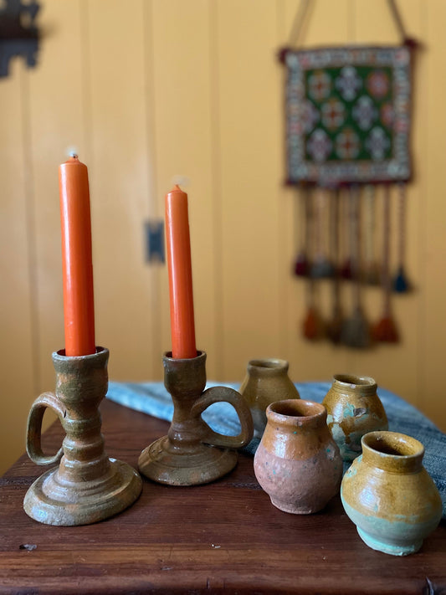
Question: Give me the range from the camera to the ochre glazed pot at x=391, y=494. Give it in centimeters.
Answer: About 53.2 centimeters from the camera.

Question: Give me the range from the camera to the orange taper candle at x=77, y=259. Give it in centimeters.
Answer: About 58.9 centimeters from the camera.

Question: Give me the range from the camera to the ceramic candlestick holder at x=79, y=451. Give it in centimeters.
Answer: About 61.0 centimeters from the camera.

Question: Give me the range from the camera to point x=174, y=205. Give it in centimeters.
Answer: About 65.9 centimeters from the camera.

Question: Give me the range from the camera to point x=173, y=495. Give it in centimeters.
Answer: About 63.0 centimeters from the camera.

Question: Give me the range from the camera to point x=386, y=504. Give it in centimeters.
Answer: About 53.0 centimeters from the camera.

